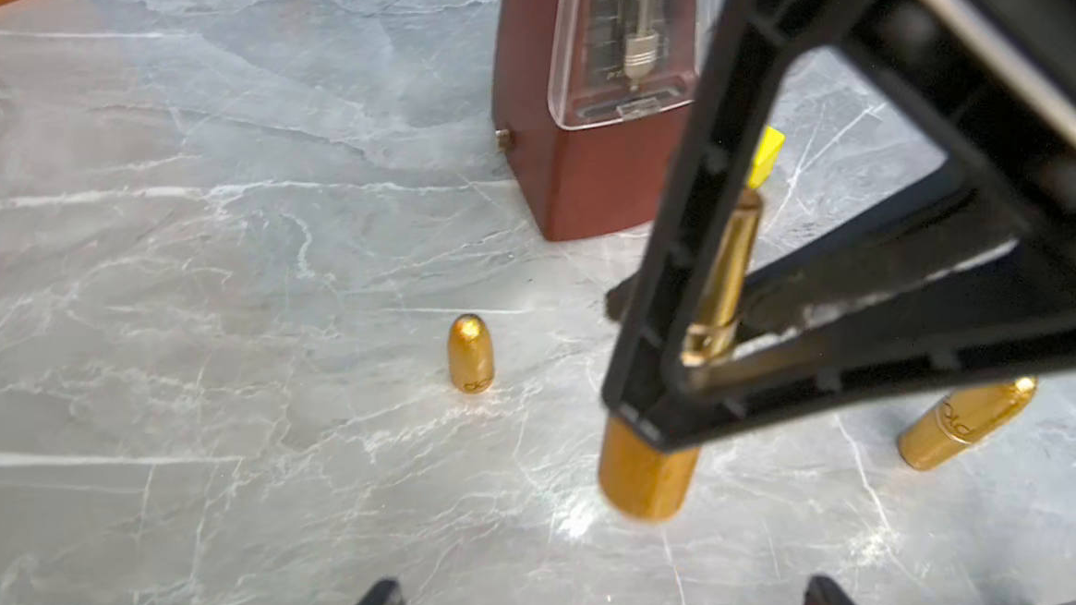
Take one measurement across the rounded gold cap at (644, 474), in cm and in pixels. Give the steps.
Physical size ≈ 1.6 cm
Opposite edges: (600, 457), (686, 491)
Size in pixels = √((686 − 600)² + (491 − 457)²) = 92 px
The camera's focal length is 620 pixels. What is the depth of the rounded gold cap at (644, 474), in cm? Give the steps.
Depth = focal length × physical size ÷ size in pixels = 620 × 1.6 ÷ 92 = 10.8 cm
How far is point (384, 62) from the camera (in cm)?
38.2
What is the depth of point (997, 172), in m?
0.064
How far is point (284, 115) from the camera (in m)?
0.348
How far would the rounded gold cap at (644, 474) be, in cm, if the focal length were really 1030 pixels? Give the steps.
Depth = focal length × physical size ÷ size in pixels = 1030 × 1.6 ÷ 92 = 17.9 cm
